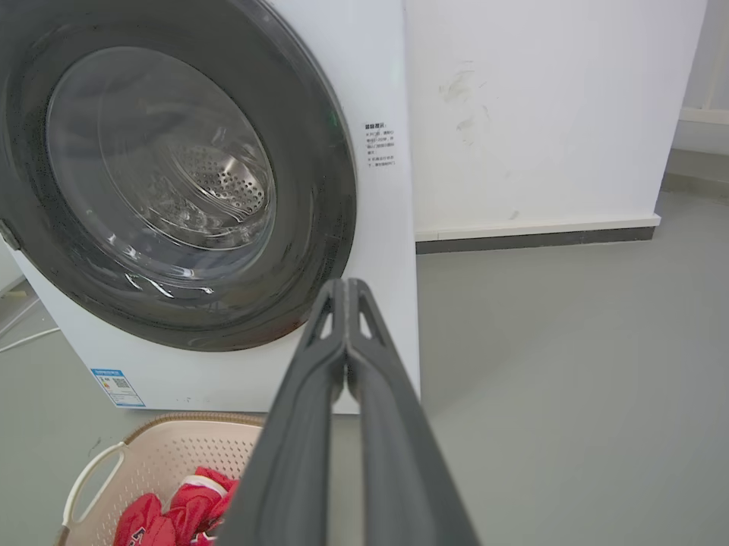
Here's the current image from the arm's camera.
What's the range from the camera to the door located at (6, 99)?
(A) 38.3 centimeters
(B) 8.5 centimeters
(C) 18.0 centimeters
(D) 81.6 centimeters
A
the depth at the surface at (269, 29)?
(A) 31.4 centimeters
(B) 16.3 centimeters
A
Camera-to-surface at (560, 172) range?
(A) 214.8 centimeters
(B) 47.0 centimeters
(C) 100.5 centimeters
C
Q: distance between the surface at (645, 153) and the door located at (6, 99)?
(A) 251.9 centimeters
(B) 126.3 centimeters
B
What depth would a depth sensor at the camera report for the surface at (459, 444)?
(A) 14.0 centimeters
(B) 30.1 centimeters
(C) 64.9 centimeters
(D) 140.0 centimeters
C
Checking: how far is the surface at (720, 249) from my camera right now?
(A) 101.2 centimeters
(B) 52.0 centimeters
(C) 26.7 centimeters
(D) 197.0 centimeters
A
